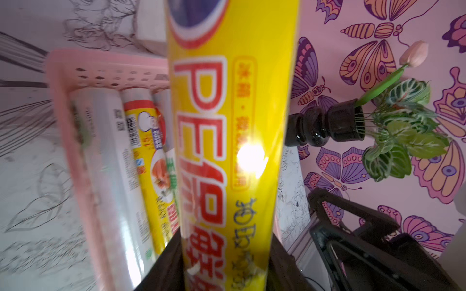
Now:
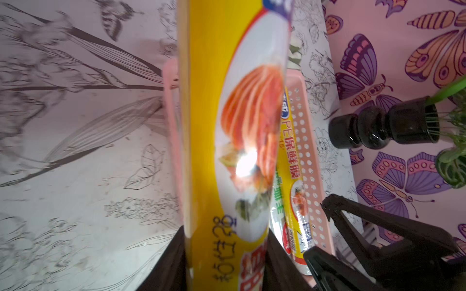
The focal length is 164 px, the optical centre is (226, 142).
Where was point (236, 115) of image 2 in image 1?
moved
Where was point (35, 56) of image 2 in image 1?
out of view
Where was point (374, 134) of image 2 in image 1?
[316, 133]
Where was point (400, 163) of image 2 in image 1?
[337, 157]
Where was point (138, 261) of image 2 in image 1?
out of view
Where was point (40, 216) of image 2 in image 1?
out of view
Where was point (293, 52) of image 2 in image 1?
hidden
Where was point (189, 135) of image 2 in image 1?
moved
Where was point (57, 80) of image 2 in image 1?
out of view
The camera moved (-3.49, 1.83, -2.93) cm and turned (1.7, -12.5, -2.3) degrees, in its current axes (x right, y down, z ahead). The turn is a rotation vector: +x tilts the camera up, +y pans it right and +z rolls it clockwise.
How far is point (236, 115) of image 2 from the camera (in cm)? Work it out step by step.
Match in image 1: it moved, so can't triangulate
Depth ≈ 5.2 cm
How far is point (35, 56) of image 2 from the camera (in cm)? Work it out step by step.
Match in image 1: out of view, so can't triangulate
Depth ≈ 19.5 cm
